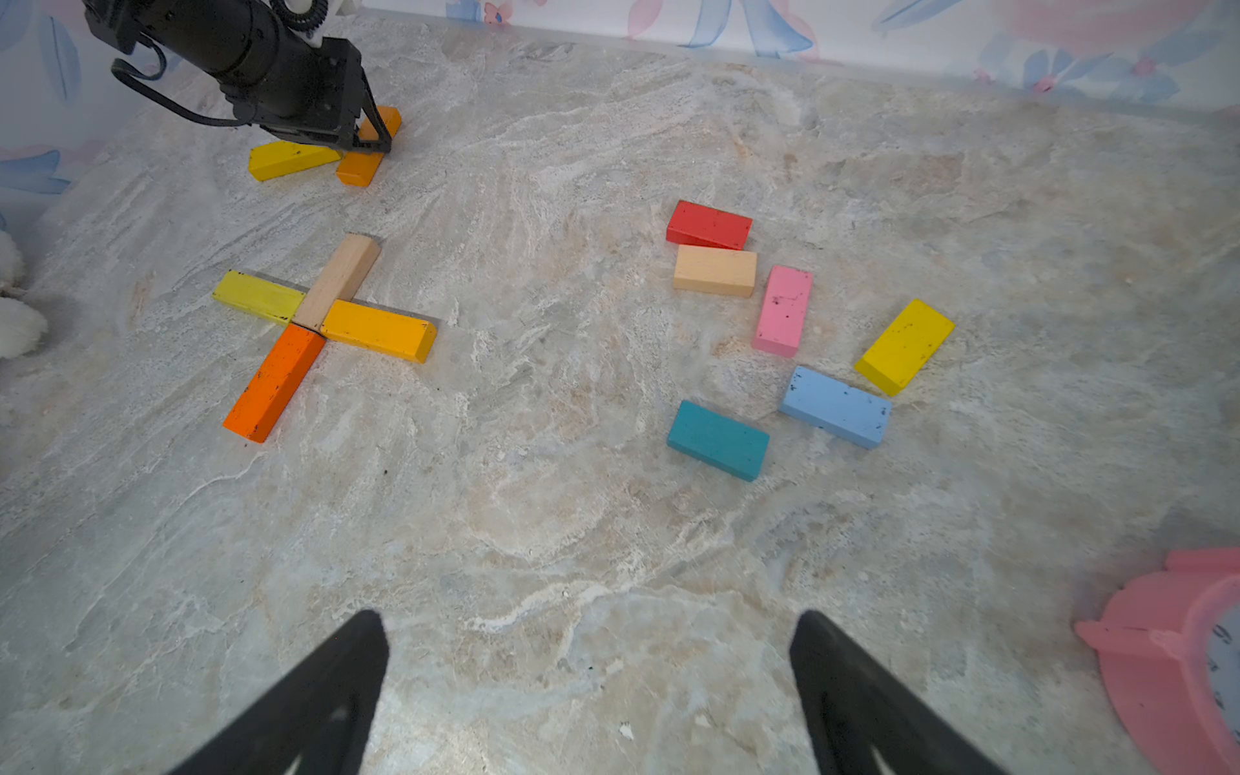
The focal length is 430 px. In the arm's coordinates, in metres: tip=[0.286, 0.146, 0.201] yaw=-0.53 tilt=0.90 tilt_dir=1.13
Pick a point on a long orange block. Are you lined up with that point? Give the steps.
Long orange block: pixel (256, 413)
Where the gripper would land if it went straight down: (628, 614)
Error right in the image: about -0.278 m
Error up in the image: about 0.124 m
Image right, in the arm's axes = (cos(yaw), sin(yaw)) = (cos(-0.53), sin(-0.53)) = (0.863, -0.506)
Image up, in the arm's axes = (-sin(yaw), cos(yaw)) = (0.506, 0.863)
Move = error right * image right + error up * image up = -0.278 * (0.863, -0.506) + 0.124 * (0.506, 0.863) = (-0.177, 0.248) m
Goal = tip + move = (0.286, 0.146) + (-0.177, 0.248) = (0.109, 0.394) m
Distance to move = sqrt((-0.177)^2 + 0.248^2) = 0.305 m
Lined up (within 0.02 m)? 0.305 >= 0.02, so no
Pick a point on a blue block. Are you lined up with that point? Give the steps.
Blue block: pixel (717, 440)
Where the gripper would land if it went straight down: (628, 614)
Error right in the image: about 0.061 m
Error up in the image: about 0.096 m
Image right, in the arm's axes = (cos(yaw), sin(yaw)) = (cos(-0.53), sin(-0.53)) = (0.863, -0.506)
Image up, in the arm's axes = (-sin(yaw), cos(yaw)) = (0.506, 0.863)
Move = error right * image right + error up * image up = 0.061 * (0.863, -0.506) + 0.096 * (0.506, 0.863) = (0.101, 0.052) m
Goal = tip + move = (0.286, 0.146) + (0.101, 0.052) = (0.387, 0.198) m
Distance to move = sqrt(0.101^2 + 0.052^2) = 0.114 m
Lined up (within 0.02 m)? 0.114 >= 0.02, so no
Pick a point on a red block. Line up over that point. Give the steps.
Red block: pixel (704, 227)
Where the gripper would land if it went straight down: (628, 614)
Error right in the image: about 0.067 m
Error up in the image: about 0.259 m
Image right, in the arm's axes = (cos(yaw), sin(yaw)) = (cos(-0.53), sin(-0.53)) = (0.863, -0.506)
Image up, in the arm's axes = (-sin(yaw), cos(yaw)) = (0.506, 0.863)
Move = error right * image right + error up * image up = 0.067 * (0.863, -0.506) + 0.259 * (0.506, 0.863) = (0.189, 0.190) m
Goal = tip + move = (0.286, 0.146) + (0.189, 0.190) = (0.475, 0.336) m
Distance to move = sqrt(0.189^2 + 0.190^2) = 0.268 m
Lined up already (within 0.02 m)? 0.268 >= 0.02, so no
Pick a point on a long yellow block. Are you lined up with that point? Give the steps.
Long yellow block: pixel (385, 332)
Where the gripper would land if it went straight down: (628, 614)
Error right in the image: about -0.185 m
Error up in the image: about 0.184 m
Image right, in the arm's axes = (cos(yaw), sin(yaw)) = (cos(-0.53), sin(-0.53)) = (0.863, -0.506)
Image up, in the arm's axes = (-sin(yaw), cos(yaw)) = (0.506, 0.863)
Move = error right * image right + error up * image up = -0.185 * (0.863, -0.506) + 0.184 * (0.506, 0.863) = (-0.067, 0.252) m
Goal = tip + move = (0.286, 0.146) + (-0.067, 0.252) = (0.219, 0.398) m
Distance to move = sqrt((-0.067)^2 + 0.252^2) = 0.261 m
Lined up (within 0.02 m)? 0.261 >= 0.02, so no
